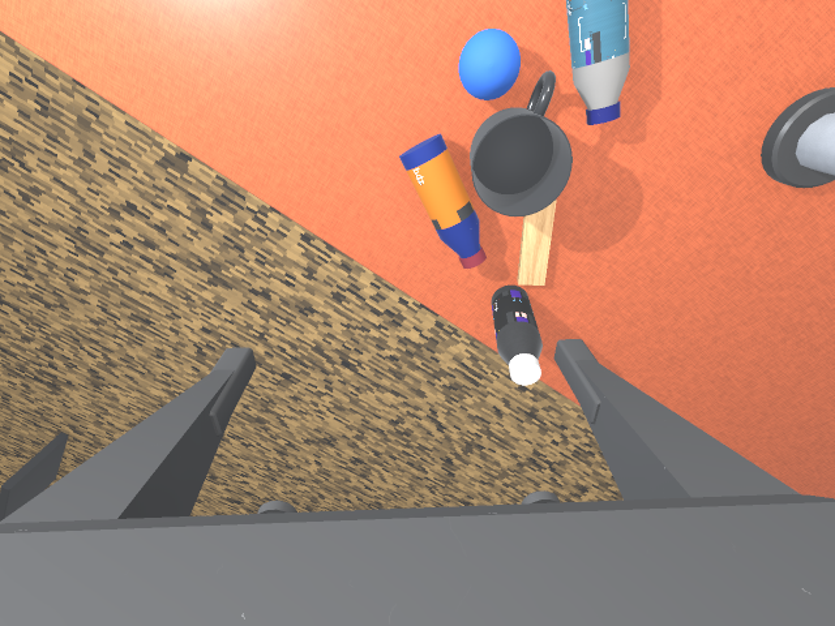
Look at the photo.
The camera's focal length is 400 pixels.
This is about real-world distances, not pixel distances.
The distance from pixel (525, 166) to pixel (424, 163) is 5 in.
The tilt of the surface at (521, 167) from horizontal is 0 deg.
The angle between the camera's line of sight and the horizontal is 59 deg.
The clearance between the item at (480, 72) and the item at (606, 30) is 2 in.
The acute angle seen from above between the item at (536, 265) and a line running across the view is 88 deg.
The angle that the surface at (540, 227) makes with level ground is 0 deg.
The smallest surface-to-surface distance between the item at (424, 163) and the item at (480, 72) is 2 in.
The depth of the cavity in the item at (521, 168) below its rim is 3 in.
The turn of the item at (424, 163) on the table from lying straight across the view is 63 deg.
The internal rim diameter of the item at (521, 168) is 3 in.
